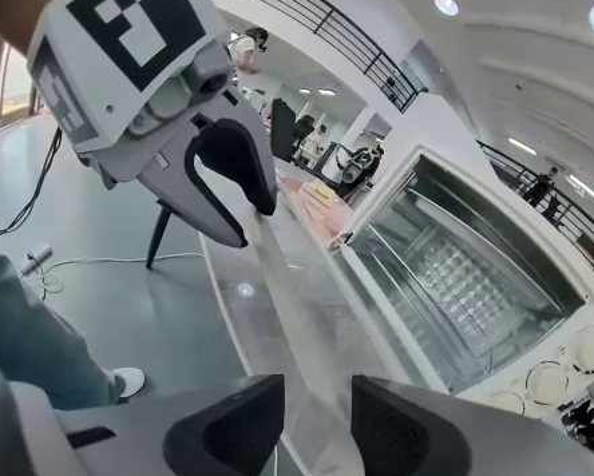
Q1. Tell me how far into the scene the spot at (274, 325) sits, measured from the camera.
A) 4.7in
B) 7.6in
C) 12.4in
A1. B) 7.6in

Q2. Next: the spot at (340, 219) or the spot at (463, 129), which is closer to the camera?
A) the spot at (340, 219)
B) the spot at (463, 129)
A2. A) the spot at (340, 219)

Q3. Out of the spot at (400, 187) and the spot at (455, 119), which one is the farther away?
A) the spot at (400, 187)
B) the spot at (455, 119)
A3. B) the spot at (455, 119)

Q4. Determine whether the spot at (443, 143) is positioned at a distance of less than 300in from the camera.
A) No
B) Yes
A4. B) Yes

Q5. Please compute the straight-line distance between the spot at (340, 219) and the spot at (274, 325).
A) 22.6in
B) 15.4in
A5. B) 15.4in

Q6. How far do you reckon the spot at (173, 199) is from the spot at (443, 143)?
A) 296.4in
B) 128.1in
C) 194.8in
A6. C) 194.8in

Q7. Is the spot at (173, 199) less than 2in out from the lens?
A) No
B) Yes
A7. A) No

